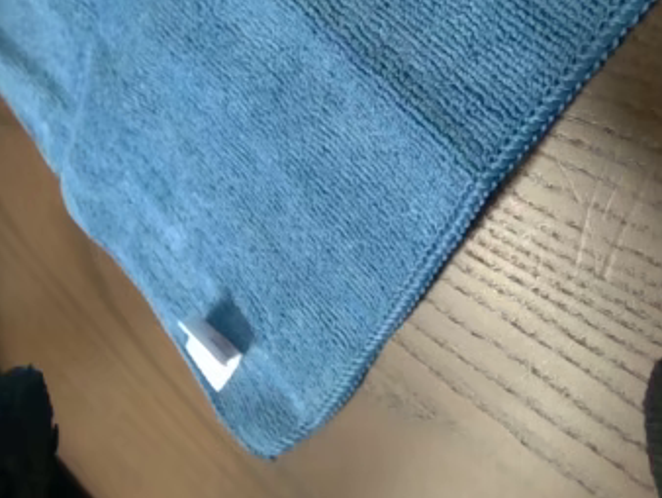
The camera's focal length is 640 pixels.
**Please estimate the fingertips' distance from the small white tag. (in m)**
0.132 meters.

**As the gripper's camera sees it, which way, up or down, to aim at the cloth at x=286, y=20?**
Up.

**how far left-right is the cloth relative to the hand
(in m)**
Left by 0.013 meters.

